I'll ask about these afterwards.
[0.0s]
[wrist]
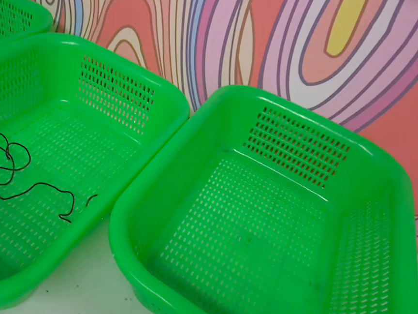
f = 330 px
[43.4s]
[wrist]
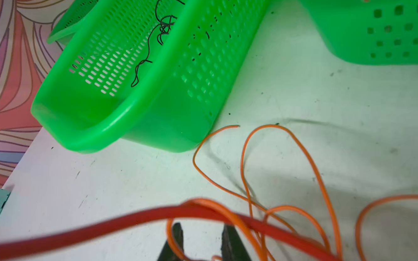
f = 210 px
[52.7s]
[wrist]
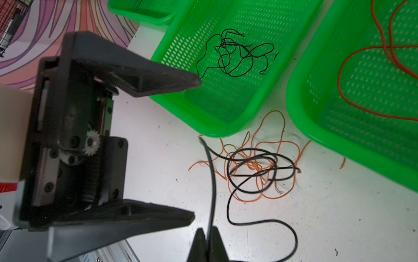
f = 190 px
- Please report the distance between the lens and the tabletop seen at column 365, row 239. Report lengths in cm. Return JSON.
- {"answer_cm": 24.2}
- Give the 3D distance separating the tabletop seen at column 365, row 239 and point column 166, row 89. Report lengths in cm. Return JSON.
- {"answer_cm": 29.8}
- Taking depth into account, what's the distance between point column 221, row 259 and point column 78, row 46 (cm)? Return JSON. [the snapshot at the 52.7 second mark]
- {"answer_cm": 13.4}
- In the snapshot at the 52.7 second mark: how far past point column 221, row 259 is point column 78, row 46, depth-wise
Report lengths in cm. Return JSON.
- {"answer_cm": 4.2}
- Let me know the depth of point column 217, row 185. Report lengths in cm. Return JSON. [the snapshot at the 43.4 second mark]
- {"answer_cm": 17.1}
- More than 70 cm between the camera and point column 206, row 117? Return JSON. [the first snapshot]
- {"answer": false}
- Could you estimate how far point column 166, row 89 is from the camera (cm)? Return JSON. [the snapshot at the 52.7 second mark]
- {"answer_cm": 14.9}
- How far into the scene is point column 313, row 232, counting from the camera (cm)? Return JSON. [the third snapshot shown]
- {"answer_cm": 26.7}
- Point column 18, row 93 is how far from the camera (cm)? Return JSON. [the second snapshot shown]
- {"answer_cm": 52.5}
